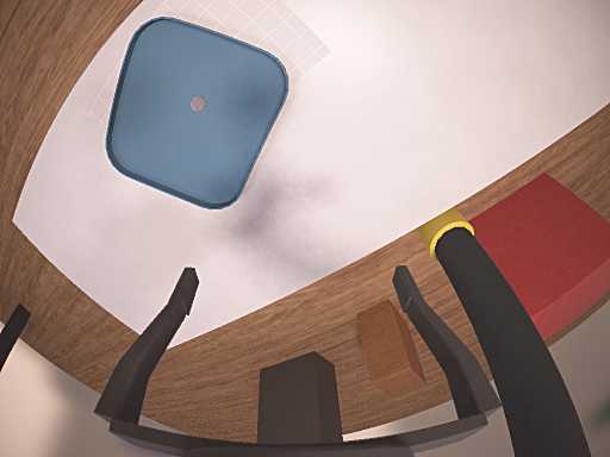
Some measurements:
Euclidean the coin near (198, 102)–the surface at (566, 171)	202.6 cm
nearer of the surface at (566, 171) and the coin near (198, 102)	the coin near (198, 102)
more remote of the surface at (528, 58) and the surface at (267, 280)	the surface at (267, 280)
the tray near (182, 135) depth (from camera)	33.5 cm
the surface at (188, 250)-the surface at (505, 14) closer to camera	the surface at (505, 14)
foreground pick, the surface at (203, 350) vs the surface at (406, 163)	the surface at (406, 163)
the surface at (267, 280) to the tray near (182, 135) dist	28.4 cm
